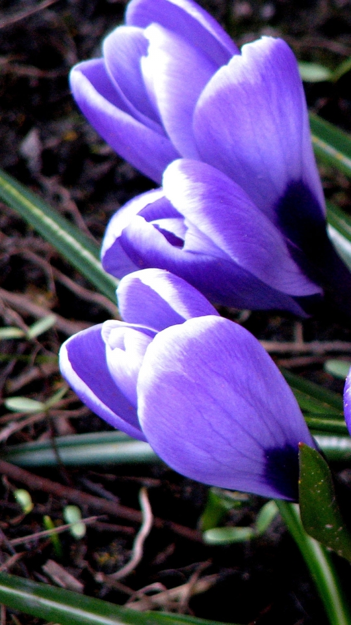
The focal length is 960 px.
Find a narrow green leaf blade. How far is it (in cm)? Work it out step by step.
Location: (314, 396)
Edges: (281, 370), (343, 413)
Apparent span = √((343 − 281)² + (413 − 370)²) = 75 px
Actual span ≈ 1.6 cm
Distance = focal length × actual span ÷ apparent span = 960 × 1.6 ÷ 75 = 20.5 cm
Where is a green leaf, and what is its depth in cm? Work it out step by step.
Location: (242, 531)
Edges: (207, 543), (277, 513)
Apparent span = √((277 − 207)² + (543 − 513)²) = 76 px
Actual span ≈ 1.6 cm
Distance = focal length × actual span ÷ apparent span = 960 × 1.6 ÷ 76 = 20.2 cm
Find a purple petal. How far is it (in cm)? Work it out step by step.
Location: (180, 260)
Edges: (112, 221), (305, 314)
Apparent span = √((305 − 112)² + (314 − 221)²) = 214 px
Actual span ≈ 3.5 cm
Distance = focal length × actual span ÷ apparent span = 960 × 3.5 ÷ 214 = 15.7 cm
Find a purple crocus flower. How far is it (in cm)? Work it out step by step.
Location: (190, 388)
Edges: (106, 321), (298, 474)
Apparent span = √((298 − 106)² + (474 − 321)²) = 246 px
Actual span ≈ 3.7 cm
Distance = focal length × actual span ÷ apparent span = 960 × 3.7 ÷ 246 = 14.4 cm
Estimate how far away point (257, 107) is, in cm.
15.3
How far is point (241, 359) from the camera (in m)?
0.140
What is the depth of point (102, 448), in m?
0.216
